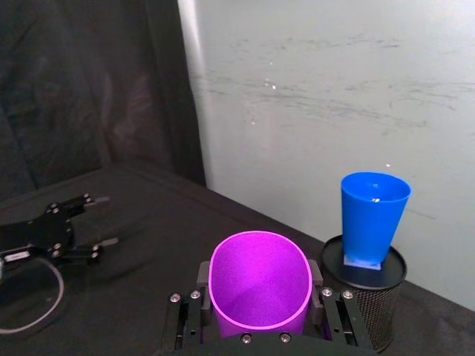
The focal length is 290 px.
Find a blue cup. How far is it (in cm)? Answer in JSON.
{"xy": [361, 189], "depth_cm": 30.9}
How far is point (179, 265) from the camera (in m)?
0.452
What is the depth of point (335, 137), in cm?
69.5
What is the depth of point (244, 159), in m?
0.980
